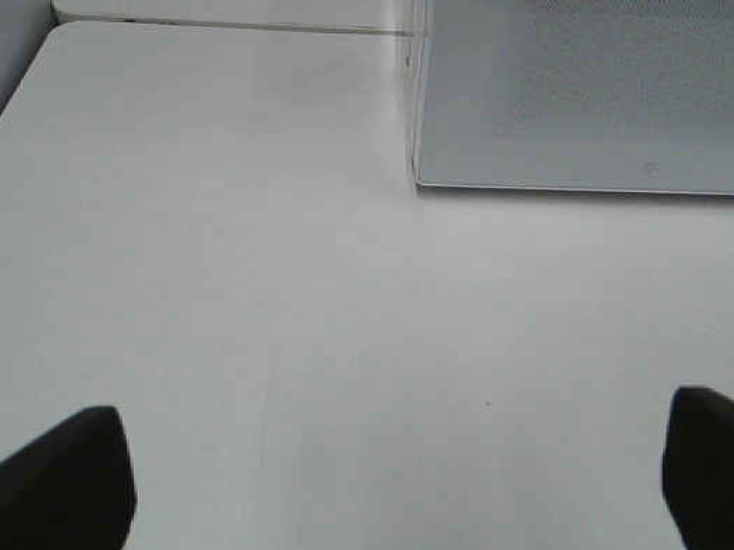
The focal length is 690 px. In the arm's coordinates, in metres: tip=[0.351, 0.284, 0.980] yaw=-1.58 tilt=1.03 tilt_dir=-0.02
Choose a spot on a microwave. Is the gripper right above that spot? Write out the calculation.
Microwave: at (627, 84)
Spot straight below the gripper: below the image
Offset right in the image ≈ 0.163 m
Offset up in the image ≈ 0.358 m
Image right, in the arm's axes = (cos(yaw), sin(yaw)) = (cos(-1.58), sin(-1.58)) = (-0.009, -1.000)
Image up, in the arm's axes = (-sin(yaw), cos(yaw)) = (1.000, -0.009)
Move = offset right * image right + offset up * image up = 0.163 * (-0.009, -1.000) + 0.358 * (1.000, -0.009) = (0.357, -0.166) m
Goal = tip + move = (0.351, 0.284) + (0.357, -0.166) = (0.708, 0.118) m
Length of the move = sqrt(0.357^2 + (-0.166)^2) = 0.394 m
Lined up (within 0.02 m)? 0.394 >= 0.02, so no
